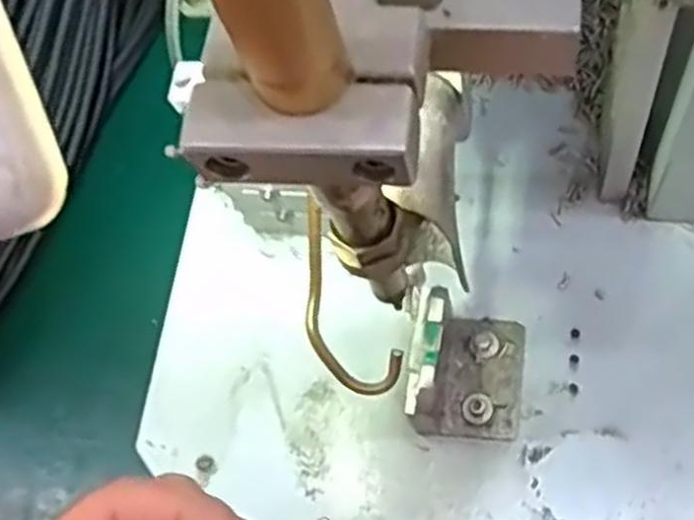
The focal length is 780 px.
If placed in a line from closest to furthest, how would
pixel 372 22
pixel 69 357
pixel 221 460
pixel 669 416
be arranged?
pixel 372 22, pixel 669 416, pixel 221 460, pixel 69 357

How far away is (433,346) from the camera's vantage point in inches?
11.45

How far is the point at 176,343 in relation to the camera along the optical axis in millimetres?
359

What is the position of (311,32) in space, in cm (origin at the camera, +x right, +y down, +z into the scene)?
(-0.5, -3.7, 13.1)

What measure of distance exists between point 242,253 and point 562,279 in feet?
0.47

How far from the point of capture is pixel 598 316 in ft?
1.06

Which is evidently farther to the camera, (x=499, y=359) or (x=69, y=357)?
(x=69, y=357)

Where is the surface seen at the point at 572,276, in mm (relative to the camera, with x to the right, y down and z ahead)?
(99, 7, 334)

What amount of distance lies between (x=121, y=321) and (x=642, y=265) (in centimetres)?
23.3

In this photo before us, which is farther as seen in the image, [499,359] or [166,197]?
[166,197]

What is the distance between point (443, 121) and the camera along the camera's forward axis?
9.20 inches

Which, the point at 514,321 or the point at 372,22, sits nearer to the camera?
the point at 372,22

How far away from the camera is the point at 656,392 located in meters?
0.31

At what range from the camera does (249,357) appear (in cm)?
34.8

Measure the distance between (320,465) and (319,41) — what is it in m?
0.23

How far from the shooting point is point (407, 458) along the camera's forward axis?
0.32 meters

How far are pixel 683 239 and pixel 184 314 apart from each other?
0.22m

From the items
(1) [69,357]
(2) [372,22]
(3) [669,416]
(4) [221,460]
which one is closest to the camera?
(2) [372,22]

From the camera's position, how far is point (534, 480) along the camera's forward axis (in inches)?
11.93

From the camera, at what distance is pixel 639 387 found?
30.9cm

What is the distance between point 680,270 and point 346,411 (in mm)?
156

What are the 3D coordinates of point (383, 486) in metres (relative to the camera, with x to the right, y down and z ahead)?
(0.015, 0.090, 0.314)

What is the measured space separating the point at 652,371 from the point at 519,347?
57mm
